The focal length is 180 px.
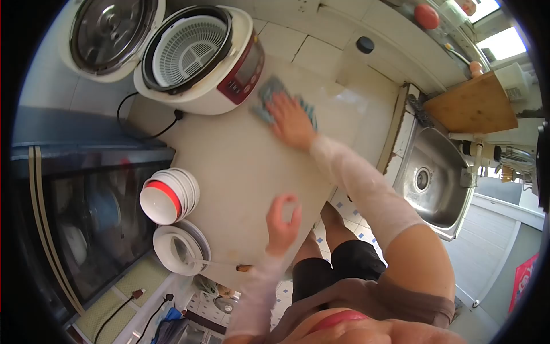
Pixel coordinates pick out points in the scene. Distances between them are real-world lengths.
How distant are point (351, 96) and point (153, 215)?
658 mm

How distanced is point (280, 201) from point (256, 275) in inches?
7.37

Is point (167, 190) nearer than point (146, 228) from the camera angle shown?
Yes

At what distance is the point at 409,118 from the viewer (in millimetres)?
428

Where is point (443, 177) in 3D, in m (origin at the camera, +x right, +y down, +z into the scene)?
(0.804, 0.033, 0.596)

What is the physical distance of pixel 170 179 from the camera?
0.371 meters

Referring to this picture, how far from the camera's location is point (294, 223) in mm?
349

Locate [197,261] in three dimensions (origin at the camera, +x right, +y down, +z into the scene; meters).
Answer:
(-0.272, 0.293, 0.467)

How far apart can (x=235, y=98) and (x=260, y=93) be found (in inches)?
4.74

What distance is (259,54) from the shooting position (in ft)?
1.125

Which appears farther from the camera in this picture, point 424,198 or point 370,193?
point 424,198

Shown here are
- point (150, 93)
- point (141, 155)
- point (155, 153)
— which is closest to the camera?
point (150, 93)

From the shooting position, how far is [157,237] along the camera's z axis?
45.7 cm

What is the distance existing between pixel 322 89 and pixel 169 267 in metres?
0.762

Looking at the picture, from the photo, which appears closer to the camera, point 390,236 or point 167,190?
point 390,236

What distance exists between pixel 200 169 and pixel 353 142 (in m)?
0.467

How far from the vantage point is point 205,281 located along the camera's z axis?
89.4 centimetres

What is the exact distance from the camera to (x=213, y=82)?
28.2cm

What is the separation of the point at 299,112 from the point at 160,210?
442mm

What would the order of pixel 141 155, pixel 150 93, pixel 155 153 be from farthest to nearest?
pixel 155 153 > pixel 141 155 > pixel 150 93

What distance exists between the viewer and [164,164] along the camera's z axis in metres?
0.439

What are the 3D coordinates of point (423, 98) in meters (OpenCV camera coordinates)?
(0.493, -0.250, 0.426)

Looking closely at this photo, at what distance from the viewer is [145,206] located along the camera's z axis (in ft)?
1.211
